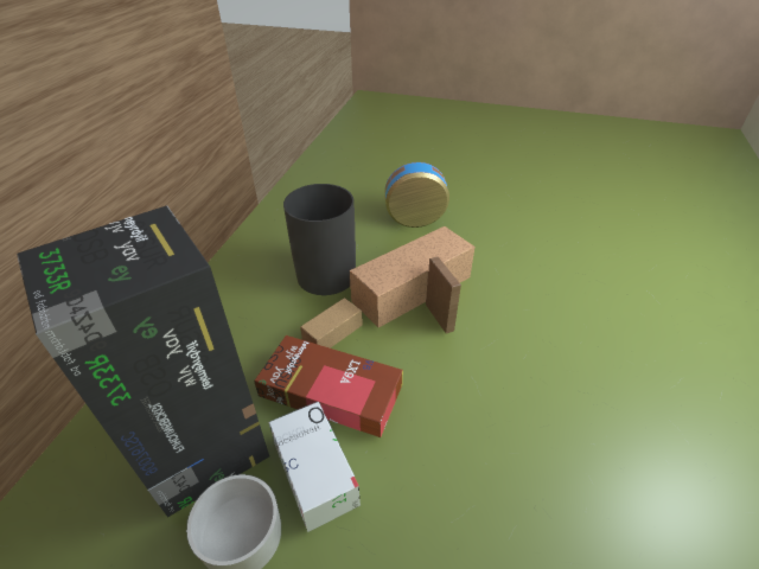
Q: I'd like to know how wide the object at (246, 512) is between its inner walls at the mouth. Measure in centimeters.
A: approximately 5.8 cm
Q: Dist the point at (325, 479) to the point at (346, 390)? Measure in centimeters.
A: approximately 8.9 cm
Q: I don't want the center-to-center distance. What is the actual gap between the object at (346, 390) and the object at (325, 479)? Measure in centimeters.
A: approximately 0.5 cm
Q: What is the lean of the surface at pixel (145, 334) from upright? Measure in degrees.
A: approximately 0°
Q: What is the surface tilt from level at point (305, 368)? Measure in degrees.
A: approximately 0°
